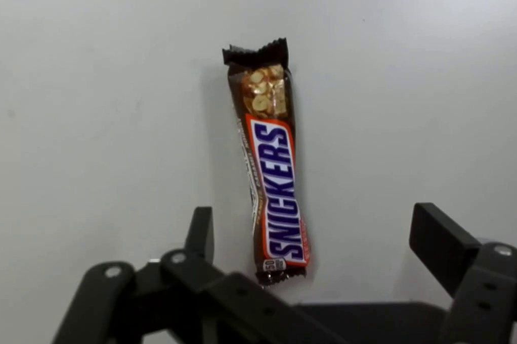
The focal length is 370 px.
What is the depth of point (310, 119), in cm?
21.0
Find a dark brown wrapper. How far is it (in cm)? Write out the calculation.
Pixel: (258, 67)
Edge pixels: (255, 50), (288, 277)
Size in pixels = √((288 - 255)² + (277 - 50)²) = 229 px
Physical size ≈ 12.3 cm
Distance = focal length × physical size / size in pixels = 370 × 12.3 / 229 = 19.9 cm
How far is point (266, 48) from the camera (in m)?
0.179
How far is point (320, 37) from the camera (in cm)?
20.2
